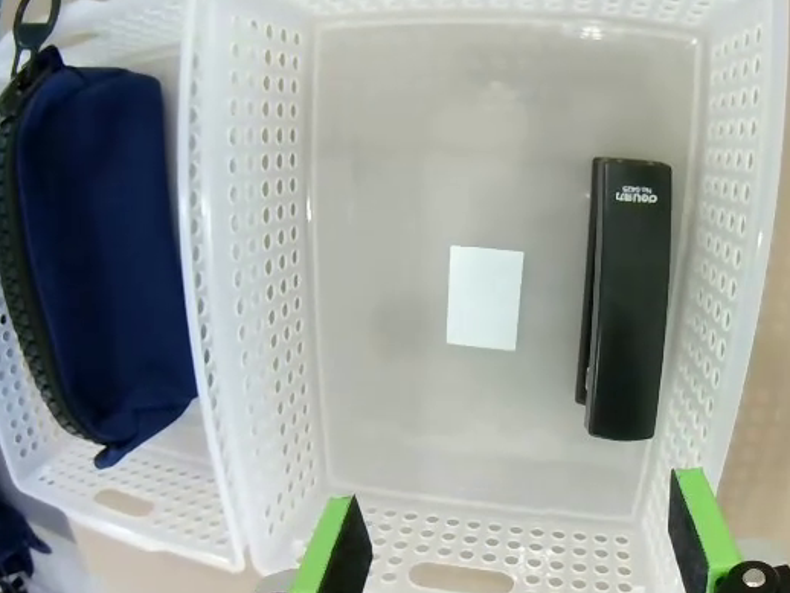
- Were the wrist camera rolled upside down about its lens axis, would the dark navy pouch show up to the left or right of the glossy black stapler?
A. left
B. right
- B
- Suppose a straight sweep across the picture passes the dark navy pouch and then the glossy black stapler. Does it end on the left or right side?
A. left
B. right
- B
